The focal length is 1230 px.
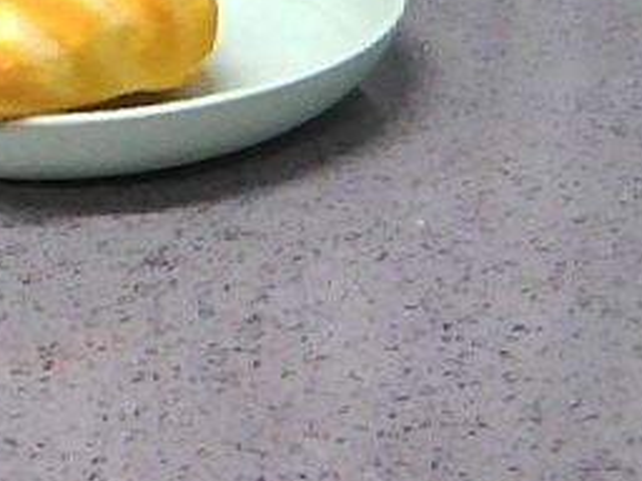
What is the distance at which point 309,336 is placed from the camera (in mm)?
266

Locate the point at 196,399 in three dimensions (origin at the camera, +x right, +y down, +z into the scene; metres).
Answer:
(-0.025, 0.032, 0.245)

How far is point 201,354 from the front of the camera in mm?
260

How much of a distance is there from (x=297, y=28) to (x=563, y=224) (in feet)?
0.452

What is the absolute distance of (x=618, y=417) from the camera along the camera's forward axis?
9.53 inches

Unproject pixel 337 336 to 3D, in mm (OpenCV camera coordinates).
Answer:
(4, 21, 266)

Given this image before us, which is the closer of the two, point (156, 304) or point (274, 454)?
point (274, 454)

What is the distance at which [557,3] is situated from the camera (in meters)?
0.457

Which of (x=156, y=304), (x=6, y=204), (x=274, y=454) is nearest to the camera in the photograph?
(x=274, y=454)

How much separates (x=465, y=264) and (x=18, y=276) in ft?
0.345

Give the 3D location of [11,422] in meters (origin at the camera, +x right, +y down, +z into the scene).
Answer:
(-0.061, 0.036, 0.238)

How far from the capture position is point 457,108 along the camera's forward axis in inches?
14.75

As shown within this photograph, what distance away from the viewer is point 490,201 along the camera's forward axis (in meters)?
0.322

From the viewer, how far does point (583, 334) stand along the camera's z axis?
268 millimetres

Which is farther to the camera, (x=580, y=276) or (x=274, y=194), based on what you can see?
(x=274, y=194)

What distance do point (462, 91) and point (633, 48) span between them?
6.7 centimetres

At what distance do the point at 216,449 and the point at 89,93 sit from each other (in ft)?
0.382

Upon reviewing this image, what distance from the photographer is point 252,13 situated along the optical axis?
42.8 cm

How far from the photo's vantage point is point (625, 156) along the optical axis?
1.130 ft

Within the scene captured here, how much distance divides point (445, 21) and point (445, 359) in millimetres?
213

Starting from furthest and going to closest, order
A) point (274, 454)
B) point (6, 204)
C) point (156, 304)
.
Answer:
1. point (6, 204)
2. point (156, 304)
3. point (274, 454)

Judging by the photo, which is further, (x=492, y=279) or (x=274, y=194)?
(x=274, y=194)

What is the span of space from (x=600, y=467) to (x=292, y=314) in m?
0.077
